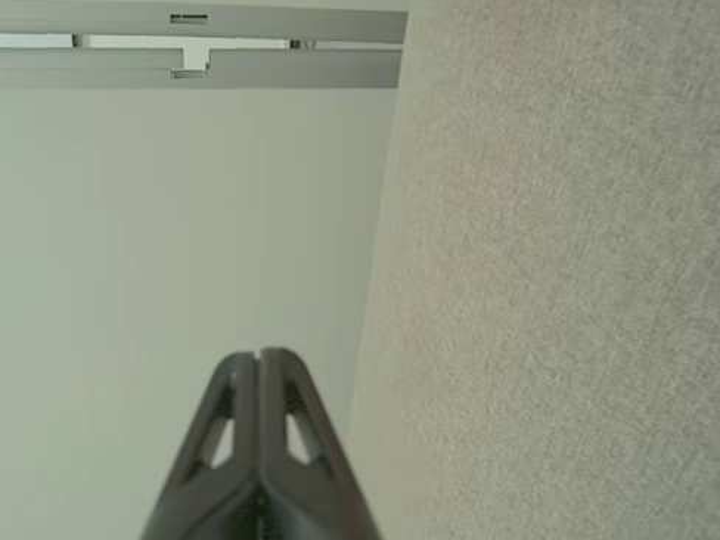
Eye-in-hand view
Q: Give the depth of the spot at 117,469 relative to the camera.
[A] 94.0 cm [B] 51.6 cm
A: A
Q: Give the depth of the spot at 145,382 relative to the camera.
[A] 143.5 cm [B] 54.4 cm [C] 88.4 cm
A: C
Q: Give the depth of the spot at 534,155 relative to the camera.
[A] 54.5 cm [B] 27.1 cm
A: B
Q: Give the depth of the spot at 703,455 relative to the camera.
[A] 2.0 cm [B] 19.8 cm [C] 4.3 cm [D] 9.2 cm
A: B
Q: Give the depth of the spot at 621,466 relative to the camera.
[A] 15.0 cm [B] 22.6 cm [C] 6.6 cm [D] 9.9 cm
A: B
